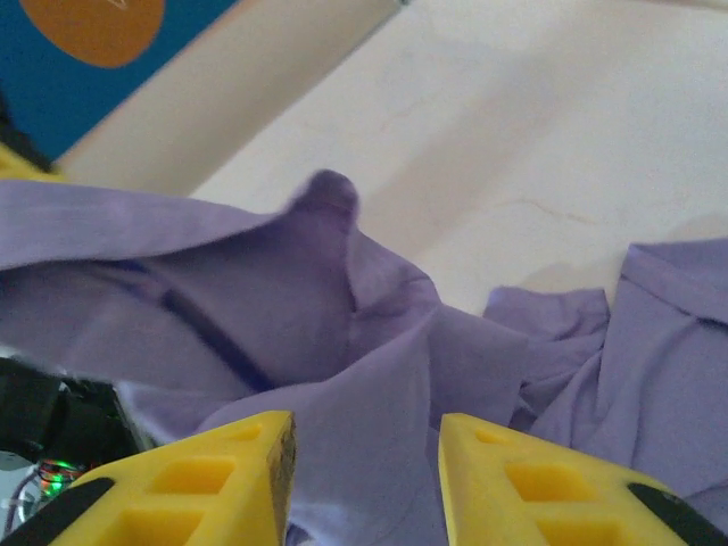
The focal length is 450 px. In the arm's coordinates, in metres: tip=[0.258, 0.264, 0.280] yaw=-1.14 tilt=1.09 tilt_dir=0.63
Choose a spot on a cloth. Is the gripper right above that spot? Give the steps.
Cloth: pixel (221, 313)
Where the gripper would land: (508, 527)
Gap right in the image ≈ -0.053 m
Gap up in the image ≈ 0.044 m
Image right, in the arm's axes = (cos(yaw), sin(yaw)) = (cos(-1.14), sin(-1.14)) = (0.418, -0.909)
Image up, in the arm's axes = (-sin(yaw), cos(yaw)) = (0.909, 0.418)
Move = gap right * image right + gap up * image up = -0.053 * (0.418, -0.909) + 0.044 * (0.909, 0.418) = (0.018, 0.067) m
Goal = tip + move = (0.258, 0.264) + (0.018, 0.067) = (0.276, 0.331) m
Distance to move = sqrt(0.018^2 + 0.067^2) = 0.069 m
Lined up (within 0.02 m)? 0.069 >= 0.02, so no
